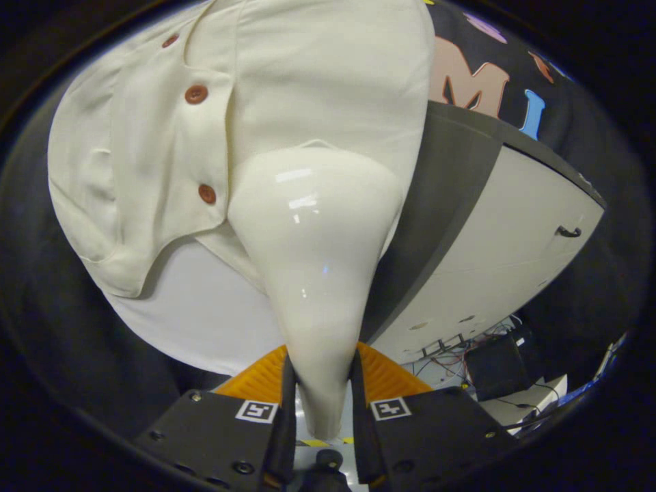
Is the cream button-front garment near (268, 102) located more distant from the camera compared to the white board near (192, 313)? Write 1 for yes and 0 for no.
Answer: 0
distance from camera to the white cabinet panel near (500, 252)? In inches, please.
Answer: 7.0in
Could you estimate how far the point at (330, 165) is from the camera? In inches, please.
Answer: 4.5in
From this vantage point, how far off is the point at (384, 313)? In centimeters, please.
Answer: 23.9cm
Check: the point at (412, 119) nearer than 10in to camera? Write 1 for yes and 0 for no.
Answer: 1
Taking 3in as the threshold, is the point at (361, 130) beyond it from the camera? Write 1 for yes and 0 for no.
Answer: 1
